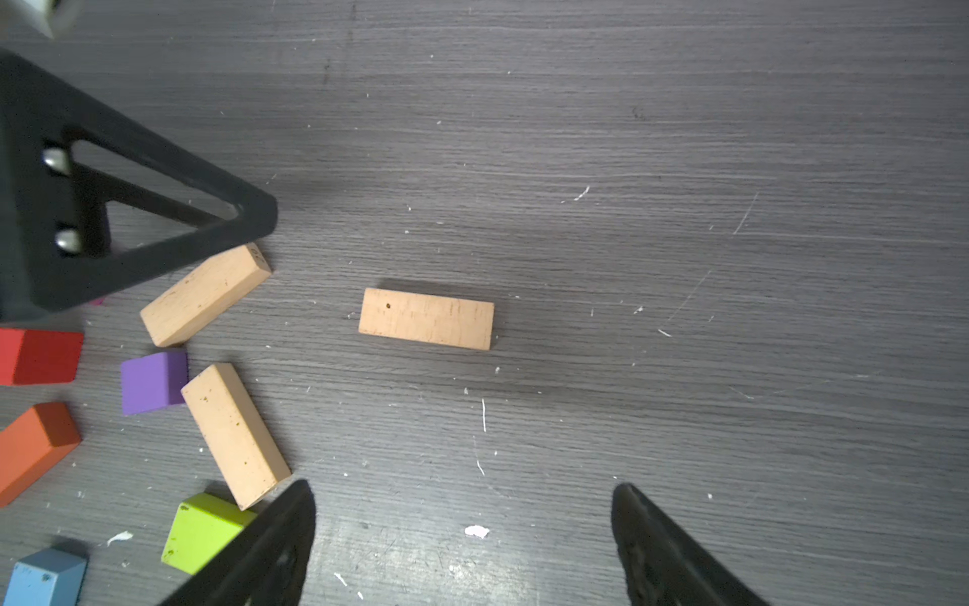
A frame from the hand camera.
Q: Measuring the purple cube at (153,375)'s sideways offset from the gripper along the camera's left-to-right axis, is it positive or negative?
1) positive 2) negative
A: 2
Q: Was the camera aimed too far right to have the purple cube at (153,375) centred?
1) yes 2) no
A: 1
